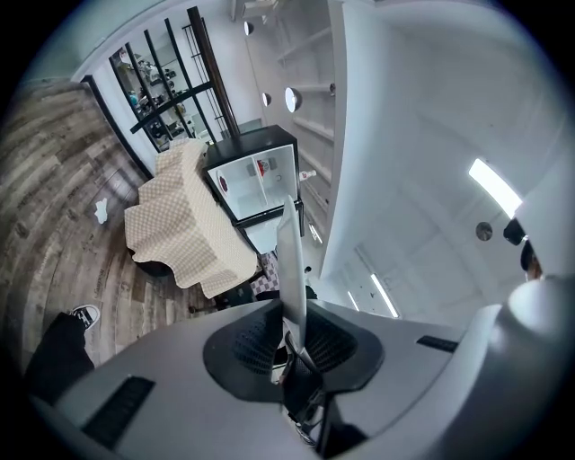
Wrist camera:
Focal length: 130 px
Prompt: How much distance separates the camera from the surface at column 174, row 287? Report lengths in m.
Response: 0.915 m

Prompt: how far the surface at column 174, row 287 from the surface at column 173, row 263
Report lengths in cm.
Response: 71.3 cm

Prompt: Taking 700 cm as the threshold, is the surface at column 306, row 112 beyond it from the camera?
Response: No

